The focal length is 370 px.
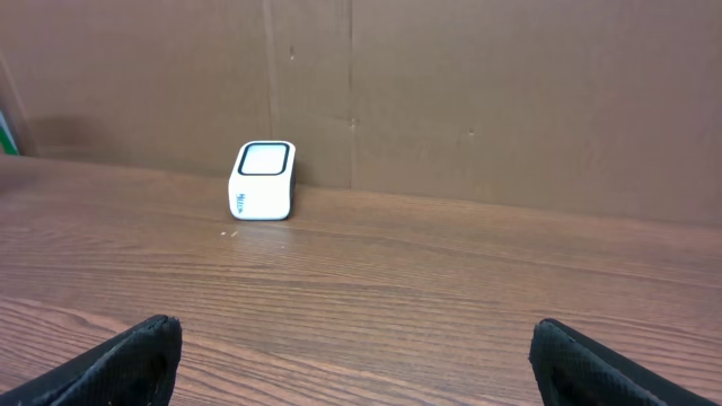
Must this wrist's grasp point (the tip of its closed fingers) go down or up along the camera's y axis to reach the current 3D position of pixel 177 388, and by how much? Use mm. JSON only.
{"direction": "down", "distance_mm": 115}

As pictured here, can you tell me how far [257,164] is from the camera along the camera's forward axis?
0.557 meters

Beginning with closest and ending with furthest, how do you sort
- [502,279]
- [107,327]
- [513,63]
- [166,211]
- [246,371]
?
[246,371] < [107,327] < [502,279] < [513,63] < [166,211]

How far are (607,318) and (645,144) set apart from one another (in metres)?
0.291

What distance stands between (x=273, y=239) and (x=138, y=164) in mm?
468

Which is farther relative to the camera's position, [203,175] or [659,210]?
[203,175]

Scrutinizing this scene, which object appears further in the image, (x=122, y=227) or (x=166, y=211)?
(x=166, y=211)

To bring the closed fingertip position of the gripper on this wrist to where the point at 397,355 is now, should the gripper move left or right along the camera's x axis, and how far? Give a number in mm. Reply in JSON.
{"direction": "right", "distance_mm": 35}

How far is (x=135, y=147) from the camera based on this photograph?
75.9cm

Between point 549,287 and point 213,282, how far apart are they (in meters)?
0.381

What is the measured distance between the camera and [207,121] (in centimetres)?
68.4

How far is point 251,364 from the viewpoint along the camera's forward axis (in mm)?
312

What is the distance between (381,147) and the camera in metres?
0.615

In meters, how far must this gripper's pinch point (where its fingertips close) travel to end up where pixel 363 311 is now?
0.289

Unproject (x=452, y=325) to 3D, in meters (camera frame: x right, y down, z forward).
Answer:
(0.093, 0.121, 0.357)

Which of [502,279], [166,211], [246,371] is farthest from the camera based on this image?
[166,211]

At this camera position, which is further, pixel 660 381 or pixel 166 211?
pixel 166 211

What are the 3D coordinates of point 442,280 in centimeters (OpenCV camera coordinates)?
(9.8, 9.1, 42.1)

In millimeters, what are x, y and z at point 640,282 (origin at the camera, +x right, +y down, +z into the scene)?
(327, 94, 419)

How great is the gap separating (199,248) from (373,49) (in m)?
0.381

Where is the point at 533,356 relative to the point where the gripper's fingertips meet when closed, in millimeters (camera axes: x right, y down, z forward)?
(46, 6, 1)

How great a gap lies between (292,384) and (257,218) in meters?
0.294

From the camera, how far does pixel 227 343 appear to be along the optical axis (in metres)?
0.334

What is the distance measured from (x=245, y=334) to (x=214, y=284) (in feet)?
0.302

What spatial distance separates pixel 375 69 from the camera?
0.564 m

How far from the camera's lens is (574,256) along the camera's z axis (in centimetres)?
46.8

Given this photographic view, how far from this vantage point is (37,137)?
0.824m
